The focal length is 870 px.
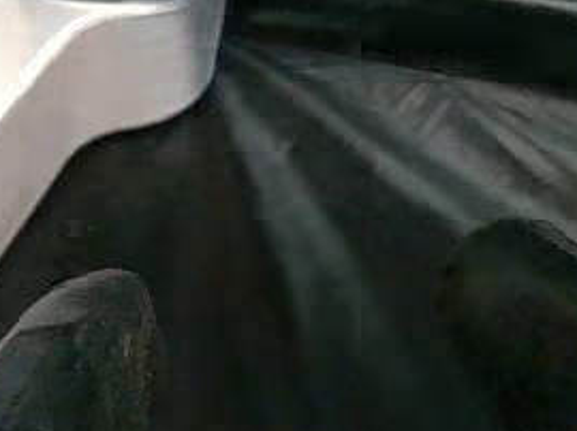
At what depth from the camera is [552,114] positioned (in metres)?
0.180

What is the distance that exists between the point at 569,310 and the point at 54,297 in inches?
1.93

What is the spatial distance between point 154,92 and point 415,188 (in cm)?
5.3

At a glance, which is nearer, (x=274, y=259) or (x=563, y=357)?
(x=563, y=357)

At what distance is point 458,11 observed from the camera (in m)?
0.187

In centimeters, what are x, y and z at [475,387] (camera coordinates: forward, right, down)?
(13.4, 2.8, 2.6)

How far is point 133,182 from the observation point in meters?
0.161

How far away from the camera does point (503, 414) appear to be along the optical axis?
0.309 ft

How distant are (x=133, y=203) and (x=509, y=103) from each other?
3.20 inches

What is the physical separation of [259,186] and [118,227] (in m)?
0.028

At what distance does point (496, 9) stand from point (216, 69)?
0.200 ft

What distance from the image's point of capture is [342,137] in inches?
6.79

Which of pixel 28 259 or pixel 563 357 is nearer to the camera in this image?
pixel 563 357

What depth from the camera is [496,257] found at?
94 mm

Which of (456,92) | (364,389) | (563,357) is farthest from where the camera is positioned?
(456,92)

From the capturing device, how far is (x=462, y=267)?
4.05 inches

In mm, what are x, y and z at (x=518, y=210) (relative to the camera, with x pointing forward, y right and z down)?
(162, 42, -1)

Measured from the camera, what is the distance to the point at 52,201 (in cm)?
15.5

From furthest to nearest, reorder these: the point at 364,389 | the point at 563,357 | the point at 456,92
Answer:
the point at 456,92 > the point at 364,389 > the point at 563,357

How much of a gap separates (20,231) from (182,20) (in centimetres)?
4.8

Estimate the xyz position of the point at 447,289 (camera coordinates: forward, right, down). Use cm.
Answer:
(10.9, 2.0, 0.9)

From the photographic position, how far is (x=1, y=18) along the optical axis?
140mm

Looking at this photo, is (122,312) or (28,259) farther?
(28,259)
